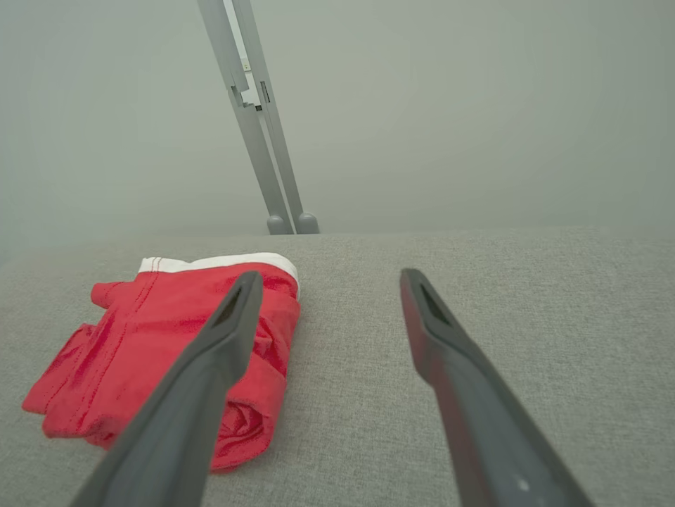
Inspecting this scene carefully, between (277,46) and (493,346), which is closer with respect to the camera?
(493,346)

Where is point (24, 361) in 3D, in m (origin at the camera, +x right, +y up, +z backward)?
(-0.301, -0.104, -0.309)

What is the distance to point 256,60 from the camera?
1.893ft

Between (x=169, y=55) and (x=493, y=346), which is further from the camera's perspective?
(x=169, y=55)

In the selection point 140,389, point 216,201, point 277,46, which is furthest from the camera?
point 216,201

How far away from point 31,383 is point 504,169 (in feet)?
2.273

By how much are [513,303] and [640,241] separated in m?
0.155

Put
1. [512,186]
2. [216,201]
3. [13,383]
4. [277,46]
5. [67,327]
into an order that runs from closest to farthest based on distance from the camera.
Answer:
1. [13,383]
2. [67,327]
3. [277,46]
4. [512,186]
5. [216,201]

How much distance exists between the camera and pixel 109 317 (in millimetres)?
233

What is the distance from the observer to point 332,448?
0.678 feet

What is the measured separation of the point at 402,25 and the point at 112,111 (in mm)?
572

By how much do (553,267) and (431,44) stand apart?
38.6cm

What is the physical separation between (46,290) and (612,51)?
2.687ft

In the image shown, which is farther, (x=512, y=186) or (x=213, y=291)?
(x=512, y=186)

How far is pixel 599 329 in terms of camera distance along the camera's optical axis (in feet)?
0.813

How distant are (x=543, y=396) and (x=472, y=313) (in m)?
0.076

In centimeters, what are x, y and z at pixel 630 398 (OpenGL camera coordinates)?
(17.1, -8.4, -20.6)

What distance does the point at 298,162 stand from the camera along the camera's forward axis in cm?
67.7

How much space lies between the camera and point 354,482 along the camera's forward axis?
0.191 m

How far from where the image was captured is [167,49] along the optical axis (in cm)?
58.2

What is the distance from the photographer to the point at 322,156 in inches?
25.93

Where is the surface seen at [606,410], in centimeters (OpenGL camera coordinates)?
(15.4, -9.0, -20.3)

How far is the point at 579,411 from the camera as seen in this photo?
20.4cm
